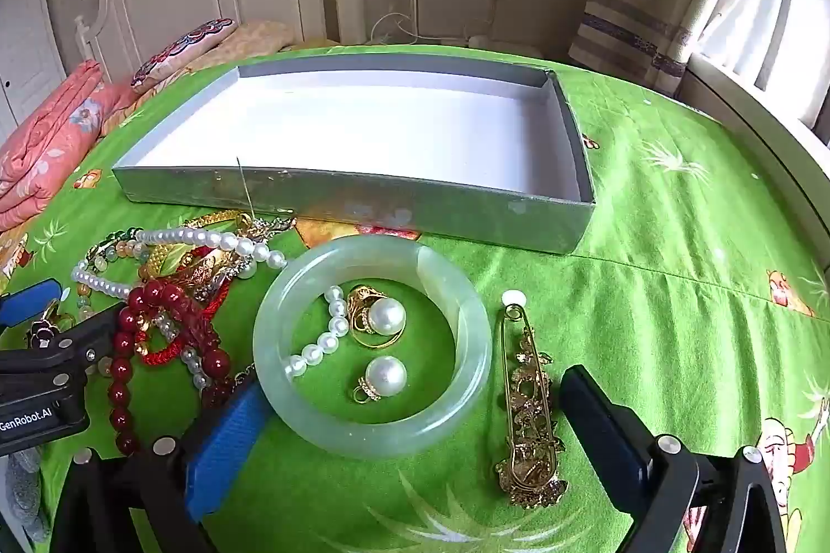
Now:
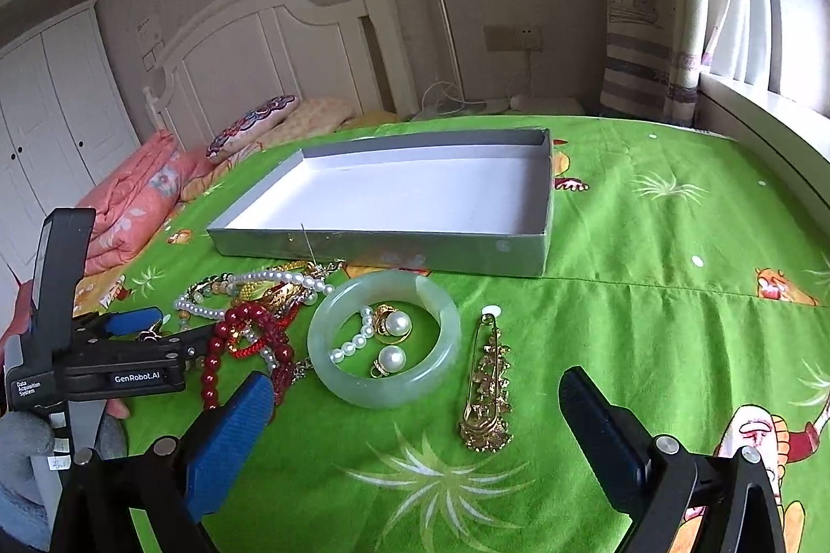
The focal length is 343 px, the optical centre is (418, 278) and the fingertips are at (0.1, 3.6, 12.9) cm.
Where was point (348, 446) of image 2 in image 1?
[335, 511]
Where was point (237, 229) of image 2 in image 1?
[149, 167]
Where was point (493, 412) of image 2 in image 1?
[540, 451]
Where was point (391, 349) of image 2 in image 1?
[385, 362]
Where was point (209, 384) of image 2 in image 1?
[120, 404]
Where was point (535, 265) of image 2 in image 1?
[568, 241]
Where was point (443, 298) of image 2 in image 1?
[463, 286]
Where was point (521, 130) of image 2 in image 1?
[518, 67]
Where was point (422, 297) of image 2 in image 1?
[424, 277]
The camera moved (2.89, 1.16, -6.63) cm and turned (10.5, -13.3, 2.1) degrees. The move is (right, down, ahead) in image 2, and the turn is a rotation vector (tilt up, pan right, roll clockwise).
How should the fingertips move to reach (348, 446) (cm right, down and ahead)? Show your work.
Match in image 1: (335, 511)
Lens distortion: too large to triangulate
Depth ≈ 14.3 cm
Right of the camera ≈ -3.3 cm
Down from the camera ≈ 7.8 cm
Offset = (right, down, depth) − fingertips = (-3.3, 7.8, 14.3) − (0.1, 3.6, 12.9) = (-3.4, 4.2, 1.4) cm
Between the fingers? no
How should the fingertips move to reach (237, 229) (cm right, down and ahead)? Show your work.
Match in image 1: (149, 167)
Lens distortion: too large to triangulate
Depth ≈ 26.0 cm
Right of the camera ≈ -15.4 cm
Down from the camera ≈ -4.2 cm
Offset = (right, down, depth) − fingertips = (-15.4, -4.2, 26.0) − (0.1, 3.6, 12.9) = (-15.5, -7.8, 13.1) cm
Between the fingers? no
